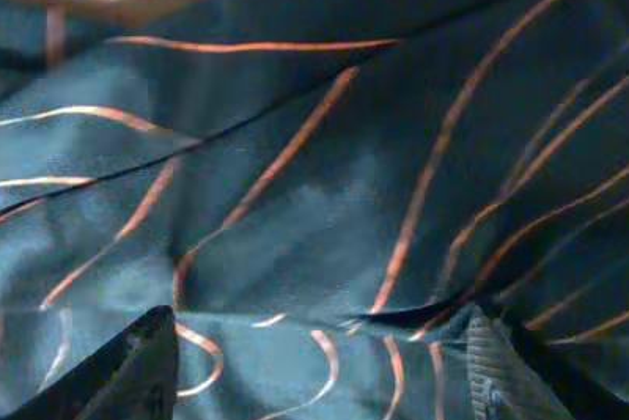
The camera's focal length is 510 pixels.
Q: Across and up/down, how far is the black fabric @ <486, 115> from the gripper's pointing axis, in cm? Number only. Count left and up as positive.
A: -2.8, 4.2
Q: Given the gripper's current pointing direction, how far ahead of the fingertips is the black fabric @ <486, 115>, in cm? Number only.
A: 1.0
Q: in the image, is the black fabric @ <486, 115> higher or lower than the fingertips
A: higher
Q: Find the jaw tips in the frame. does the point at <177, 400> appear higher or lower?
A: lower
